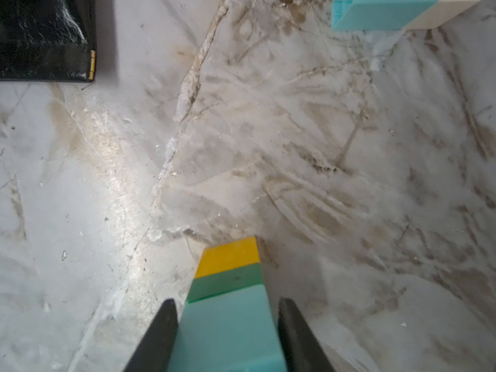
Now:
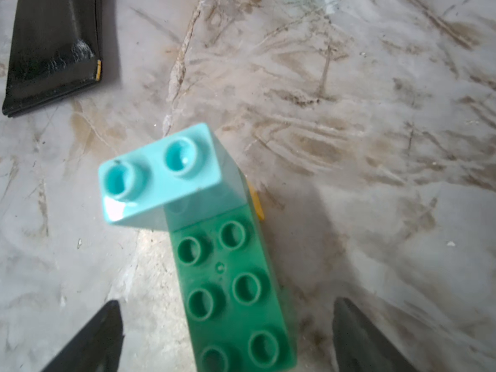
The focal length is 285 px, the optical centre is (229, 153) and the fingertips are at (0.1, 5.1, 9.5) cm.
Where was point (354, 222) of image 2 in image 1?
[335, 293]
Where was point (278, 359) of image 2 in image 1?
out of view
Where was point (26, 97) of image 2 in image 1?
out of view
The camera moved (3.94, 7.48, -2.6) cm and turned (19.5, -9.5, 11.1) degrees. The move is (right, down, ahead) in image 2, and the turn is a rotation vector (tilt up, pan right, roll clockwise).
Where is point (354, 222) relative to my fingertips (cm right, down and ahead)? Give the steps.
Same point in image 1: (335, 293)
Lens distortion: small
Without the rotation = (335, 293) rotated by (-19.5, 9.5, -11.1) degrees = (482, 429)
Shift in y = 429 - 222 = 207 px
Pixels from centre = 429 - 153 = 276 px
Depth = (focal length * move down - pixels from centre * move ahead) / shift = (285 * 7.48 - 276 * (-2.6)) / 207 = (2131.8 - (-717.6)) / 207 = 2849.4 / 207 = 13.8 cm
Right of the camera = (x - centre x) * depth / focal length = (354 - 229) * 13.8 / 285 = 6.1 cm
Down from the camera = (y - centre y) * depth / focal length = (222 - 153) * 13.8 / 285 = 3.3 cm
Offset = (right, down, depth) - fingertips = (6.1, 3.3, 13.8) - (0.1, 5.1, 9.5) = (6.0, -1.8, 4.3) cm
Between the fingers? no
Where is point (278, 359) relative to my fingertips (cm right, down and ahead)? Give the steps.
Same point in image 1: out of view, so can't triangulate
Depth by eye: about 9.0 cm
Right of the camera: about 1.6 cm
Down from the camera: about 6.1 cm
Offset = (right, down, depth) - fingertips = (1.6, 6.1, 9.0) - (0.1, 5.1, 9.5) = (1.5, 1.0, -0.5) cm
Between the fingers? yes
